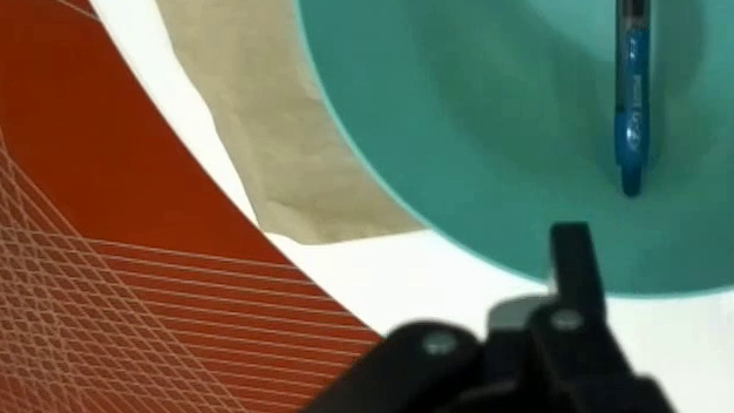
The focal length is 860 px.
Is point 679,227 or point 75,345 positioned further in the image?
point 75,345

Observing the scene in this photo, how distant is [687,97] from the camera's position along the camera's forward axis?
26.0cm

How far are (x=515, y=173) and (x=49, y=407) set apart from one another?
634 millimetres

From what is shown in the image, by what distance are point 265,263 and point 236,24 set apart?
1.222 ft

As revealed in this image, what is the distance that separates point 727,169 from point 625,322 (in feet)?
0.300

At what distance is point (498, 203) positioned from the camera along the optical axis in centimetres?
25.7

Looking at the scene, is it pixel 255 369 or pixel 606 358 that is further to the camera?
pixel 255 369

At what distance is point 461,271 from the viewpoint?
33.1 centimetres

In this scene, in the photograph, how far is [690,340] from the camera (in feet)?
1.046

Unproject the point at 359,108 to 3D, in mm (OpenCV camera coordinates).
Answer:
(-2, -27, 240)

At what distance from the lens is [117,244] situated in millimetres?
676

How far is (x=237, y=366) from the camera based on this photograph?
70.5cm

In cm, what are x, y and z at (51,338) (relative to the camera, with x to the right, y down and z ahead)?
(-24.8, 10.5, 74.5)

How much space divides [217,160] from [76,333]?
454mm

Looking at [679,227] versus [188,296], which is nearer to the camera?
[679,227]

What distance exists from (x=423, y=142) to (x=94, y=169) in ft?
1.463

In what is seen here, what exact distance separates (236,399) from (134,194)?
0.191 metres

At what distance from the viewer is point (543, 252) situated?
9.75 inches

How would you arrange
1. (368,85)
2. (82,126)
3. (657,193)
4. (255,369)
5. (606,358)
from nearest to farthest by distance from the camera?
(606,358)
(368,85)
(657,193)
(82,126)
(255,369)

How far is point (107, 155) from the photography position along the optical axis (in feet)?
2.109

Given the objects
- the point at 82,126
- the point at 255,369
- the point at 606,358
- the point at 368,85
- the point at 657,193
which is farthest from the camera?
the point at 255,369

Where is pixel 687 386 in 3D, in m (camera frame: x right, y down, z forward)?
(0.128, 0.072, 0.330)

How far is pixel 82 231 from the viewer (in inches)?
26.70
